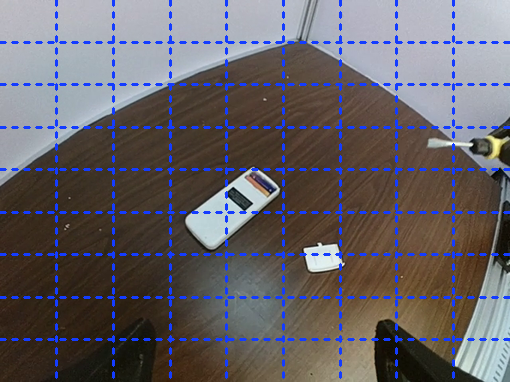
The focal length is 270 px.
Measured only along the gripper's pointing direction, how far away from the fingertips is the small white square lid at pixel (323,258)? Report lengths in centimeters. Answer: 21.4cm.
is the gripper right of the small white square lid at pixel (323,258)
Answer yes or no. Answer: No.
